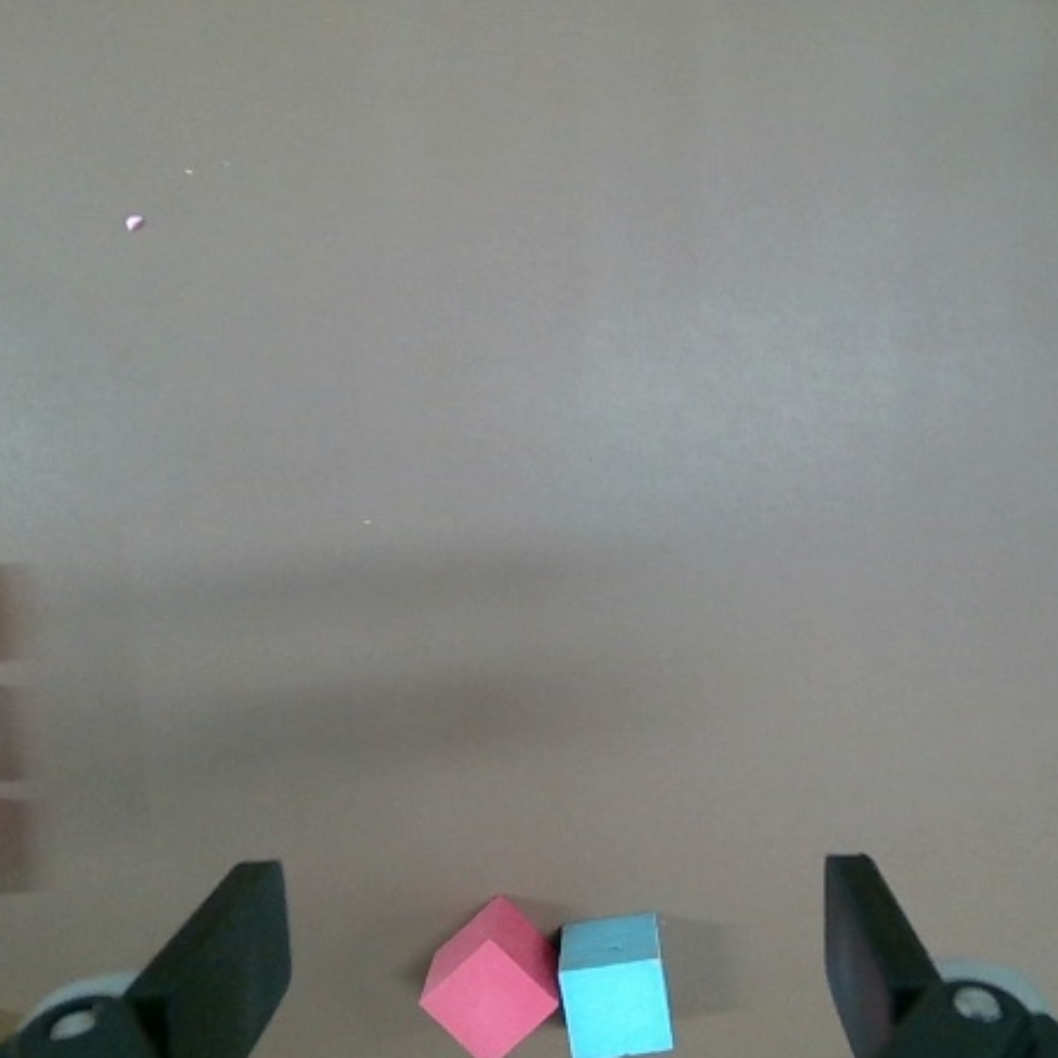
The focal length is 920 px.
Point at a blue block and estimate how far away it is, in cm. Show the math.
Location: (616, 1000)
Edges: (561, 995), (664, 981)
Size in the image = √((664 - 561)² + (995 - 981)²) = 104 px
True size ≈ 6.2 cm
Depth = focal length · true size / size in the image = 920 · 6.2 / 104 = 54.8 cm
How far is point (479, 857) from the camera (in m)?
0.592
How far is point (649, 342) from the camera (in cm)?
56.9
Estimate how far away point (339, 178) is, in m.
0.557
